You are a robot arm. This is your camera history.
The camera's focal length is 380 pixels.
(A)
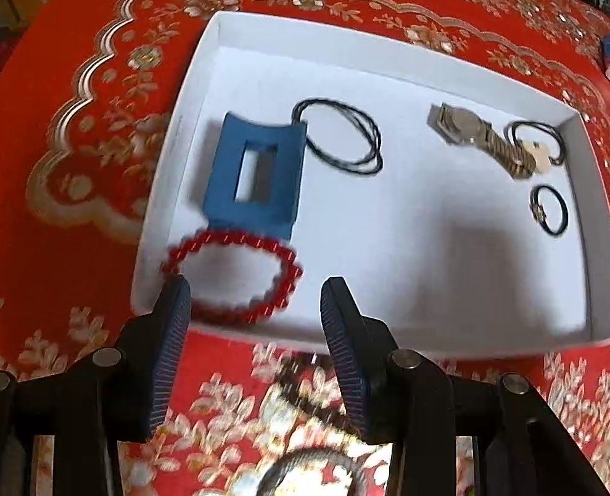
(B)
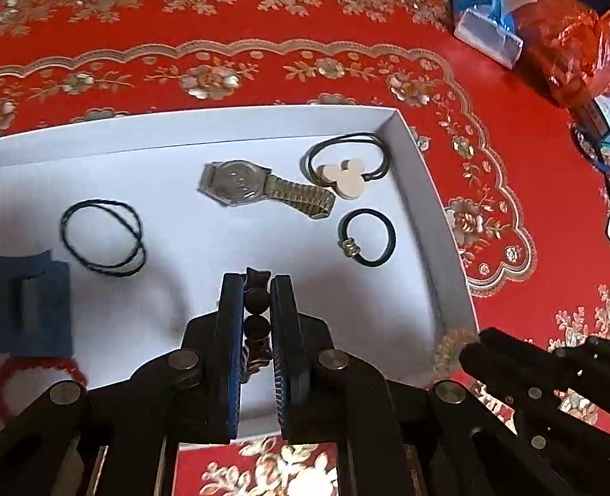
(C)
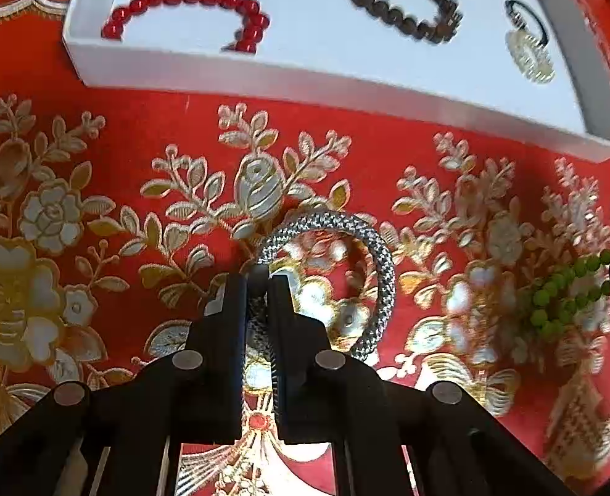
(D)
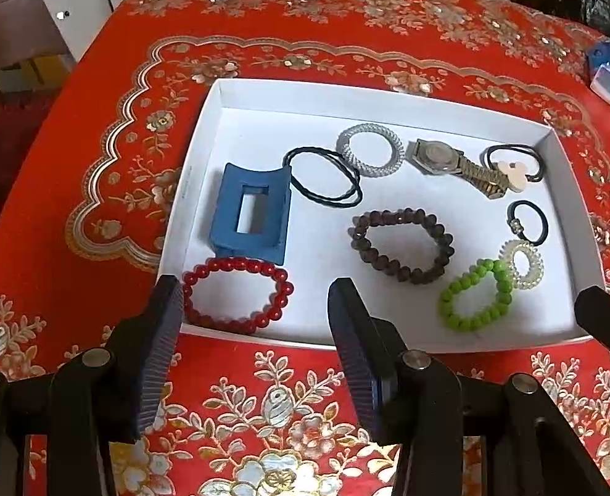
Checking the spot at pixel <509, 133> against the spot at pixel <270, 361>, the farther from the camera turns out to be the spot at pixel <509, 133>.
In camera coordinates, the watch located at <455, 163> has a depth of 29.6 centimeters.
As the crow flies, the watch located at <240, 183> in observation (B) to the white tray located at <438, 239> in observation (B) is 15.2 centimeters.
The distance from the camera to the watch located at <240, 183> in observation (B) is 25.4 centimeters.
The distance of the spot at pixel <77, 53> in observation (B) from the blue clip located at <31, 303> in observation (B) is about 23.9 centimeters.
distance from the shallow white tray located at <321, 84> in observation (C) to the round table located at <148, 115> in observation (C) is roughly 7.0 centimeters
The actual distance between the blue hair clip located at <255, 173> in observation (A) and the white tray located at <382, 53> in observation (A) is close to 13.6 centimeters.
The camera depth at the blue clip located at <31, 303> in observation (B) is 18.4 centimeters.
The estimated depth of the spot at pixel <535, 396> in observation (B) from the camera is 14.1 centimeters.
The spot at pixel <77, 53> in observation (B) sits 27.2 centimeters from the camera.
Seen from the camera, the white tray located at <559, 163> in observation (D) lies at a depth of 30.5 centimeters.
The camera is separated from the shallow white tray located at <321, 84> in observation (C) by 13.7 centimeters.
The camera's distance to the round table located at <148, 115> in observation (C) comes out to 13.5 centimeters.
